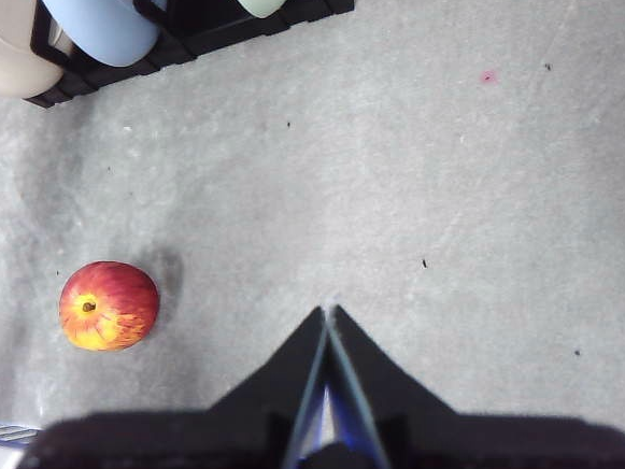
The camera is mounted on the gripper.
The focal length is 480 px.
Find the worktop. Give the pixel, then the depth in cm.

<494, 204>, 31.0 centimetres

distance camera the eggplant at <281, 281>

not in the image

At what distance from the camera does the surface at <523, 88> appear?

31.2 centimetres

